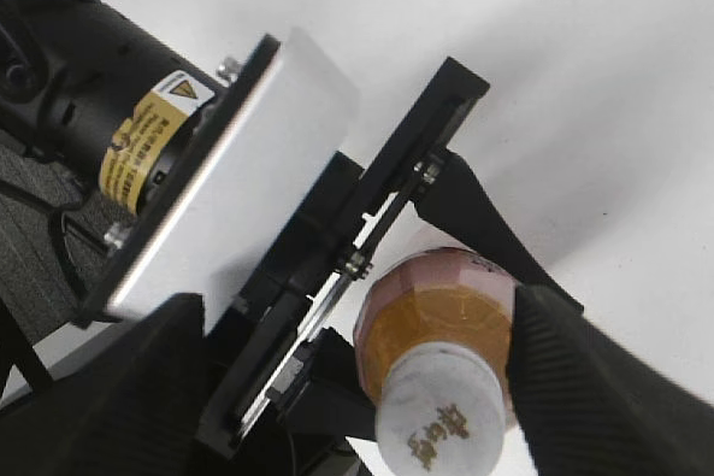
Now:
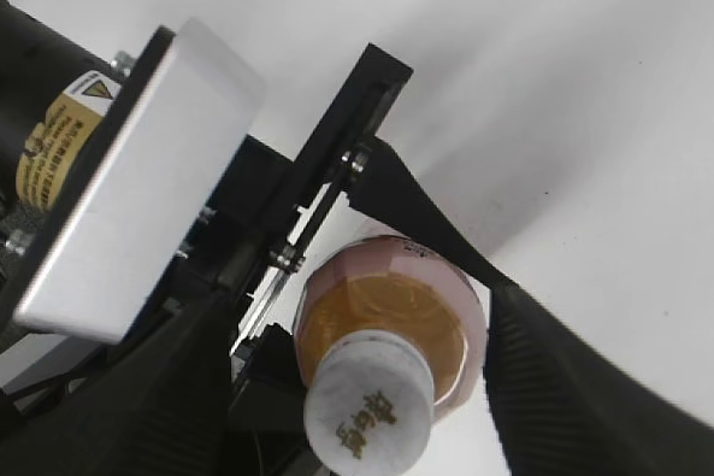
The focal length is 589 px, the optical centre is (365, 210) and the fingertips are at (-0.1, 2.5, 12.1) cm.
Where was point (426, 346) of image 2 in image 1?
[494, 361]
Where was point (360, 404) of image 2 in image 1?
[433, 416]
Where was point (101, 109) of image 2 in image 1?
[187, 108]
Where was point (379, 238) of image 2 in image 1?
[445, 249]
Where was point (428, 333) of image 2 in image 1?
[495, 348]
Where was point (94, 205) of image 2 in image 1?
[193, 204]
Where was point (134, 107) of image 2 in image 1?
[237, 113]
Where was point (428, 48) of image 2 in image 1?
[502, 56]
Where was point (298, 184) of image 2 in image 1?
[369, 193]
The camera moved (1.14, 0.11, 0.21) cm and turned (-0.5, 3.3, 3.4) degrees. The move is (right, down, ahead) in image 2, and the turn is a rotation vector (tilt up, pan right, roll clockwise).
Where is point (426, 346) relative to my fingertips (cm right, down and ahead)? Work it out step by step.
Same point in image 1: (494, 361)
Lens distortion: small
With the camera's turn undone = (494, 361) rotated by (0.5, -3.3, -3.4) degrees = (467, 347)
Shift in x = 467 − 426 = 41 px
Pixels from centre = 467 − 365 = 102 px
Depth = (focal length × move right − pixels from centre × move ahead) ÷ shift = (589 × 1.14 − 102 × 0.21) ÷ 41 = (671.46 − 21.42) ÷ 41 = 650.04 ÷ 41 = 15.9 cm
Right of the camera = (x − centre x) × depth ÷ focal length = (426 − 365) × 15.9 ÷ 589 = 1.6 cm
Down from the camera = (y − centre y) × depth ÷ focal length = (346 − 210) × 15.9 ÷ 589 = 3.7 cm
From the fingertips = (right, down, depth) − fingertips = (1.6, 3.7, 15.9) − (-0.1, 2.5, 12.1) = (1.7, 1.2, 3.8) cm
Between the fingers? no
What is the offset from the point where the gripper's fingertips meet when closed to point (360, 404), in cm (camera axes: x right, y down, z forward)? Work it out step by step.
Same point in image 1: (433, 416)
Lens distortion: small
With the camera's turn undone = (433, 416) rotated by (0.5, -3.3, -3.4) degrees = (410, 406)
Shift in x = 410 − 360 = 50 px
Pixels from centre = 410 − 365 = 45 px
Depth = (focal length × move right − pixels from centre × move ahead) ÷ shift = (589 × 1.14 − 45 × 0.21) ÷ 50 = (671.46 − 9.45) ÷ 50 = 662.01 ÷ 50 = 13.2 cm
Right of the camera = (x − centre x) × depth ÷ focal length = (360 − 365) × 13.2 ÷ 589 = -0.1 cm
Down from the camera = (y − centre y) × depth ÷ focal length = (404 − 210) × 13.2 ÷ 589 = 4.3 cm
From the fingertips = (right, down, depth) − fingertips = (-0.1, 4.3, 13.2) − (-0.1, 2.5, 12.1) = (0.0, 1.8, 1.1) cm
Between the fingers? no
